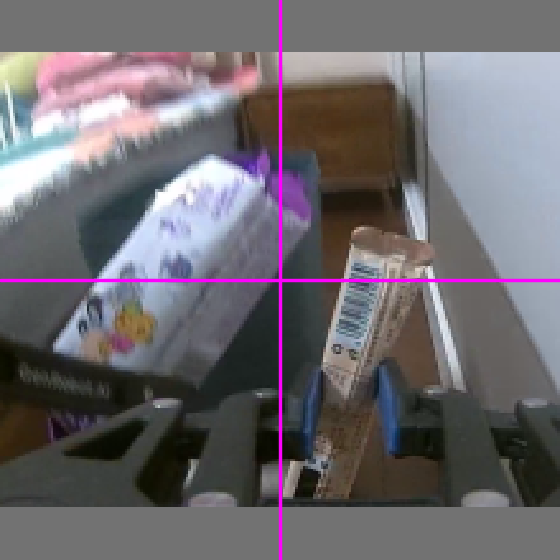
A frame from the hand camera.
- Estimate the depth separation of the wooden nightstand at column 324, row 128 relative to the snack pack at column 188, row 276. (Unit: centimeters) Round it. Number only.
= 110
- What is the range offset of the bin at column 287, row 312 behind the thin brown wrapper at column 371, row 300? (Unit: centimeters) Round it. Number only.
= 25
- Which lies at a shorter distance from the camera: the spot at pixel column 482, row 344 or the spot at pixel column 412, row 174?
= spot at pixel column 482, row 344
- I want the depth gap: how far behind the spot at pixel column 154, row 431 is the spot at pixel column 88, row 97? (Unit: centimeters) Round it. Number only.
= 96
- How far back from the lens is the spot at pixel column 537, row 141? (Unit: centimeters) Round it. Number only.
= 27
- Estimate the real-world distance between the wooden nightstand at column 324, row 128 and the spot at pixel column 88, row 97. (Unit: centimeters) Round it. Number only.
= 68
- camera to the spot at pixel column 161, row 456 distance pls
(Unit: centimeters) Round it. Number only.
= 8
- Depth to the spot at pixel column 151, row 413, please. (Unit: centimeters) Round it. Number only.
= 9
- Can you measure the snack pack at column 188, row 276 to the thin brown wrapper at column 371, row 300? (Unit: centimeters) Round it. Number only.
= 10
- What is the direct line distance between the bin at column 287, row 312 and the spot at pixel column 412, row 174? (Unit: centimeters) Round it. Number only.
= 110
